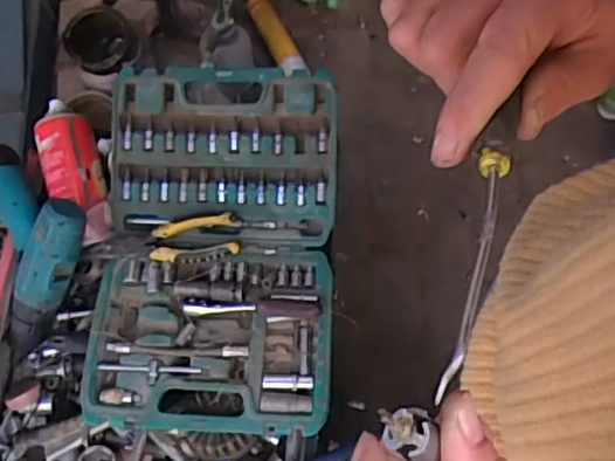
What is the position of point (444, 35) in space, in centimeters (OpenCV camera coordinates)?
(5.1, -7.2, 24.1)

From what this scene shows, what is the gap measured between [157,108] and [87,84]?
738 mm

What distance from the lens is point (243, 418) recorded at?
2.081 feet

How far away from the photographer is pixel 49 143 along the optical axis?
2.312ft

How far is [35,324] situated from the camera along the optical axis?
68.8cm

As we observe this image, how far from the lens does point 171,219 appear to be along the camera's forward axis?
0.713 metres

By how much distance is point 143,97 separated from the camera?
701 millimetres

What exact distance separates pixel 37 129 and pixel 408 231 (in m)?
0.961

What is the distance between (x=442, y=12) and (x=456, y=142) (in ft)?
0.198

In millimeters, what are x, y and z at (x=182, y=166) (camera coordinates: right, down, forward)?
(-135, -69, 709)

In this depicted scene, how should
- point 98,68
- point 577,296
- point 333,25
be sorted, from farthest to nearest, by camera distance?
point 333,25 → point 98,68 → point 577,296

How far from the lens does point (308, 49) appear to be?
1639 mm

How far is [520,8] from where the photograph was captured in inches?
8.93

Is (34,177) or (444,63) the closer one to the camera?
(444,63)

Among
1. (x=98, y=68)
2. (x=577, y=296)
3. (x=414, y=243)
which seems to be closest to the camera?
(x=577, y=296)

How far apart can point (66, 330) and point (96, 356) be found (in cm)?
7.9

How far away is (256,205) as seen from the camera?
27.77 inches

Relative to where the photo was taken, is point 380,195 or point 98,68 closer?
point 98,68

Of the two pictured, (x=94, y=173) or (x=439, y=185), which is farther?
(x=439, y=185)

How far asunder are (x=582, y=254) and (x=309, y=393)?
38.4 centimetres

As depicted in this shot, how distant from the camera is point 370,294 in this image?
1.433 metres

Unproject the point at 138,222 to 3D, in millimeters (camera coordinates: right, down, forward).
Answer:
(-185, -8, 717)

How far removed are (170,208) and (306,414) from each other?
0.263m
